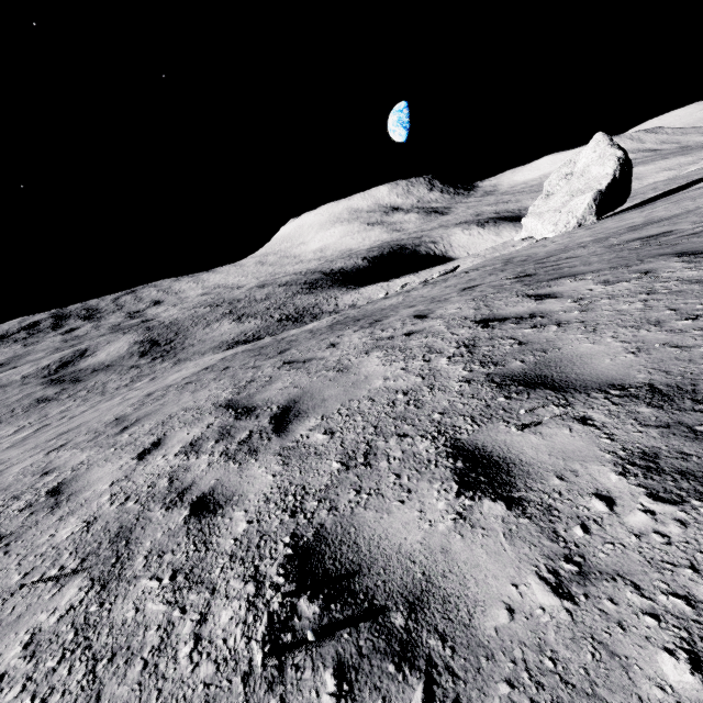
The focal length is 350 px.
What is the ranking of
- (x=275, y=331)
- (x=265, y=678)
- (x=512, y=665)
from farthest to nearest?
(x=275, y=331), (x=265, y=678), (x=512, y=665)

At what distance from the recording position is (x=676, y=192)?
25.0 meters

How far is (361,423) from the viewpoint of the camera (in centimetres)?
310

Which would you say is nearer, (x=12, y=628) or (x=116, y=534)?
(x=12, y=628)

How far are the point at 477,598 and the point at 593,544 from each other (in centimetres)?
53

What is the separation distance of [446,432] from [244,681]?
1768 millimetres

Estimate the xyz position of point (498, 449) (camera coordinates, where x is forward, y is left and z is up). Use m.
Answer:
(2.18, -0.91, -0.61)

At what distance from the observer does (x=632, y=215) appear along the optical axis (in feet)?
49.6

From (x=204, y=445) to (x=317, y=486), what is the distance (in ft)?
6.82

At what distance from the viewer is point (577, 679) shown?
3.44ft

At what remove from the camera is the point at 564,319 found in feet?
13.3

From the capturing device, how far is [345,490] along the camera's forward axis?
2.25m

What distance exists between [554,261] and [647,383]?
8502 millimetres

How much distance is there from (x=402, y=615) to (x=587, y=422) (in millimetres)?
1589

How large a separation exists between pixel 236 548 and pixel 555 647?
5.29 feet

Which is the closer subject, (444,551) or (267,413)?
(444,551)

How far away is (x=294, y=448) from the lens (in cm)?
306

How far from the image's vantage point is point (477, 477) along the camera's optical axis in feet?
6.57

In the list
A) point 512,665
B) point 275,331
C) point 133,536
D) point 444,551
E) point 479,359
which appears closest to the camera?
point 512,665

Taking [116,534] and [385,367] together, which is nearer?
[116,534]

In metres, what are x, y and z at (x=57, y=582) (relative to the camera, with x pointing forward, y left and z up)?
(2.32, 1.94, -1.52)

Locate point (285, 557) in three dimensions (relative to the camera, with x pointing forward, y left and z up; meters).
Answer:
(1.86, 0.35, -1.09)

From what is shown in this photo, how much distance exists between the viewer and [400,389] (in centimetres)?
357
